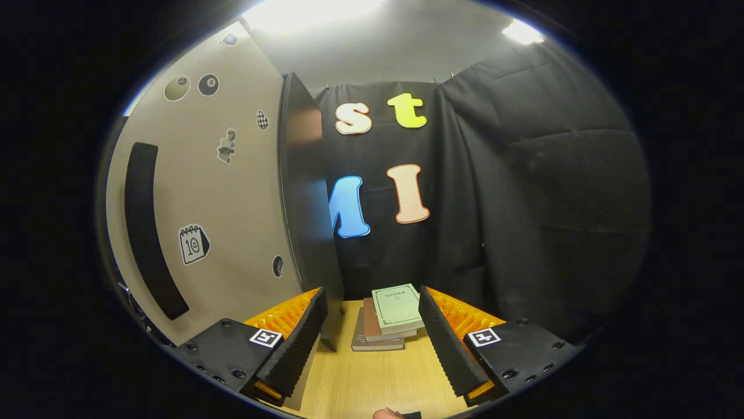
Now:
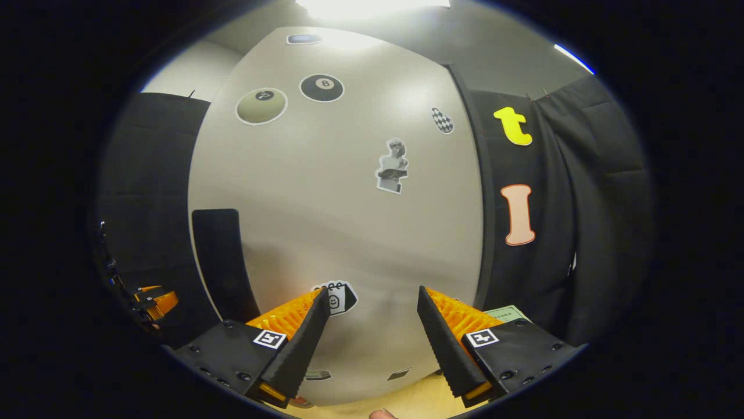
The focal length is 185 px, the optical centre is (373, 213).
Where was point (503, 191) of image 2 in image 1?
[389, 172]
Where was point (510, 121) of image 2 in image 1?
[404, 106]
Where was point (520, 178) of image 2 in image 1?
[409, 159]
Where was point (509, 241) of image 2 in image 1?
[399, 219]
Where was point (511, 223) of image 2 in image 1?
[400, 201]
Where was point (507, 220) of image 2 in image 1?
[395, 199]
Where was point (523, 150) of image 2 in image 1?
[415, 132]
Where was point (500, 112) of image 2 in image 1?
[395, 99]
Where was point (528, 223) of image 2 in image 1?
[419, 201]
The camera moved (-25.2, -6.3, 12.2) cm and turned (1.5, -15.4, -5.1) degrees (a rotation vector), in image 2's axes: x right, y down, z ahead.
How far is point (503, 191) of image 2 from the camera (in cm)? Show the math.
Match in image 1: (389, 172)
Lens distortion: too large to triangulate
Estimated depth: about 64.0 cm
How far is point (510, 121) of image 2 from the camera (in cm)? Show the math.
Match in image 1: (404, 106)
Lens distortion: too large to triangulate
Estimated depth: about 62.5 cm
